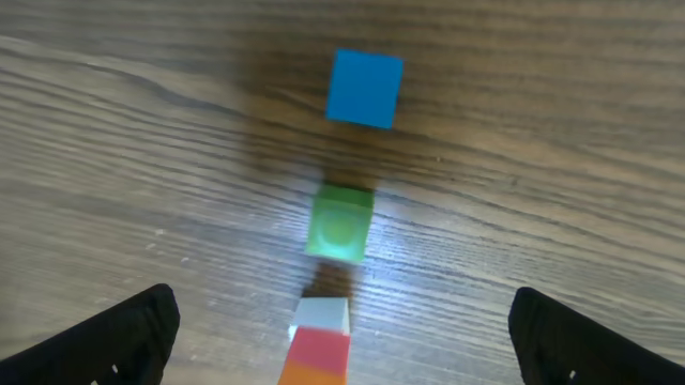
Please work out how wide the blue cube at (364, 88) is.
2.6 centimeters
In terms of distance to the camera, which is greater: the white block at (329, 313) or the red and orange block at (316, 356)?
the white block
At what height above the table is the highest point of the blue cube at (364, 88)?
2.8 centimeters
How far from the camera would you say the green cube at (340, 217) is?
14.7 centimeters
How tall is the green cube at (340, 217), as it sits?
2.8 centimeters
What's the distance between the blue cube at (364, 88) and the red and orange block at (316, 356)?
11.1 centimeters
